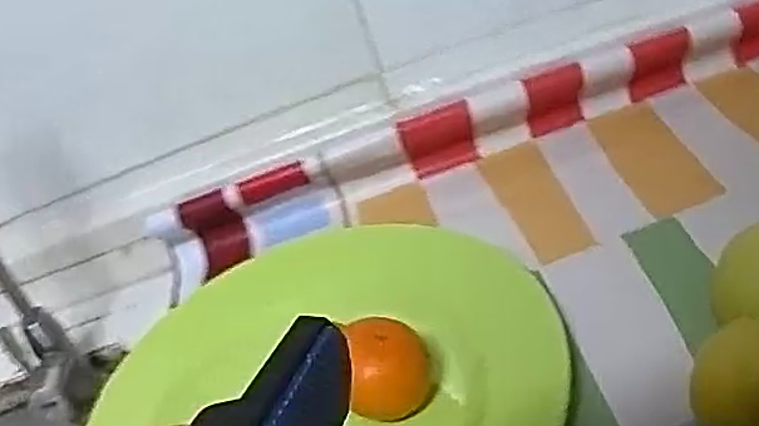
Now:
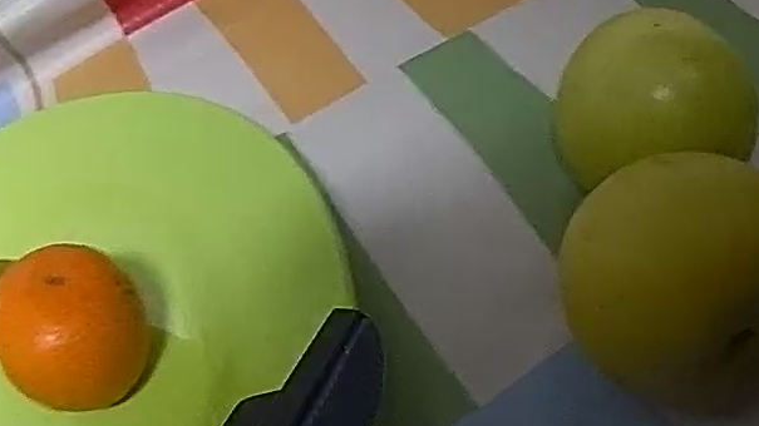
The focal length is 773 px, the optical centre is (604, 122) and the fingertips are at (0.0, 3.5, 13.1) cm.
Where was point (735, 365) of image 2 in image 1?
out of view
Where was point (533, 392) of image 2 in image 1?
out of view
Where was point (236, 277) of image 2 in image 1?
[495, 358]
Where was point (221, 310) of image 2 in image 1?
[481, 383]
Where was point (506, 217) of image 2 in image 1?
[676, 345]
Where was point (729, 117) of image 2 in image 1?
out of view
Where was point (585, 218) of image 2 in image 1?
[710, 346]
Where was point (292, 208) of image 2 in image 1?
[540, 321]
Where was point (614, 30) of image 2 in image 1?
[752, 233]
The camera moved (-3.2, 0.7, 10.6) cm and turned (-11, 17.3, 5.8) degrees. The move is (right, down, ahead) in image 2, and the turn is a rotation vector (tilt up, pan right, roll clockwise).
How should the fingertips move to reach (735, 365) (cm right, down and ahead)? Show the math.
Same point in image 1: out of view, so can't triangulate
Depth by eye ≈ 13.2 cm
Right of the camera ≈ 2.3 cm
Down from the camera ≈ 4.3 cm
From the fingertips = (right, down, depth) − fingertips = (2.3, 4.3, 13.2) − (0.0, 3.5, 13.1) = (2.3, 0.8, 0.1) cm
Between the fingers? maybe
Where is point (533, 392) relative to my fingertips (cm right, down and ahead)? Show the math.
Same point in image 1: out of view, so can't triangulate
Depth by eye ≈ 15.6 cm
Right of the camera ≈ -1.5 cm
Down from the camera ≈ 5.7 cm
From the fingertips = (right, down, depth) − fingertips = (-1.5, 5.7, 15.6) − (0.0, 3.5, 13.1) = (-1.5, 2.2, 2.5) cm
Between the fingers? no
